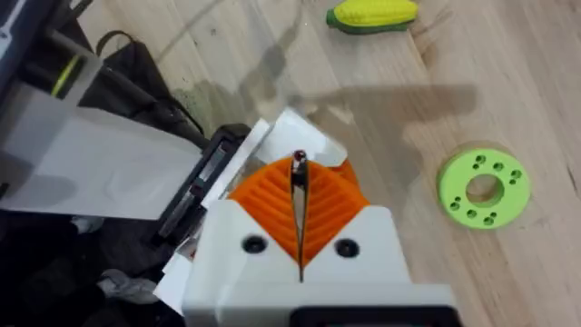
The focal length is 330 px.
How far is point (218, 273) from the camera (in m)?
0.103
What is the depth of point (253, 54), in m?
0.391
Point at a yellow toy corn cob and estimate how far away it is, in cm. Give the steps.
Location: (372, 14)
Endpoints: (325, 17), (417, 17)
Apparent size = 417 - 325 = 92 px
Actual size: about 9.2 cm
Distance from the camera = focal length * actual size / apparent size = 330 * 9.2 / 92 = 33.0 cm
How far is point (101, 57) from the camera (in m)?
0.421
